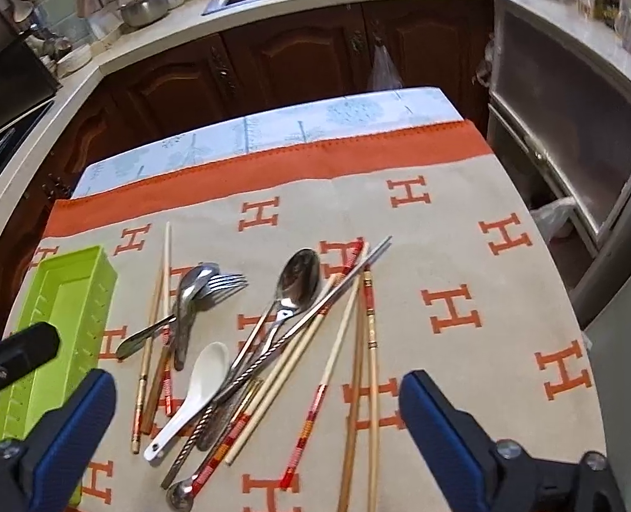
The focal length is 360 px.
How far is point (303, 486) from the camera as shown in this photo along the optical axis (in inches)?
9.21

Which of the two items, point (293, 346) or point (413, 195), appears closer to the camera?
point (293, 346)

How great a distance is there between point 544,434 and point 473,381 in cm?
8.2

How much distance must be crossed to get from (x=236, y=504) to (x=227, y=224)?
299mm

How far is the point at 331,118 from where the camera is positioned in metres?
0.520

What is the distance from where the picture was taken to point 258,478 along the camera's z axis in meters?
0.240

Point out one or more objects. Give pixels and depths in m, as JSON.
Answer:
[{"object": "lime-green tray", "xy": [62, 318], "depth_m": 0.361}, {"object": "fork", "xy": [221, 283], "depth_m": 0.347}, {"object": "white ceramic spoon", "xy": [192, 395], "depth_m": 0.286}]

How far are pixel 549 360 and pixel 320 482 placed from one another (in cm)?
21.8

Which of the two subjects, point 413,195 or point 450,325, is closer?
point 450,325

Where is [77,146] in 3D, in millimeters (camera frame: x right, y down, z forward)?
(-541, -266, 675)

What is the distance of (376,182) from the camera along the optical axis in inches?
16.28

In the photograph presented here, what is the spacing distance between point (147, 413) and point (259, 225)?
0.764 feet

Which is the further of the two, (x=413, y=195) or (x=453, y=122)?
(x=453, y=122)

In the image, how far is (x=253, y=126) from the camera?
0.543 m

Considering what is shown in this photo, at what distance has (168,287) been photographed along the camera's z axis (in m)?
0.364

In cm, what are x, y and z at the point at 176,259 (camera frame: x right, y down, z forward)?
(-15.8, 0.4, 39.1)

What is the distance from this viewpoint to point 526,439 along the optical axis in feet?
0.737

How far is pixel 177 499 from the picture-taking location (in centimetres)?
23.1
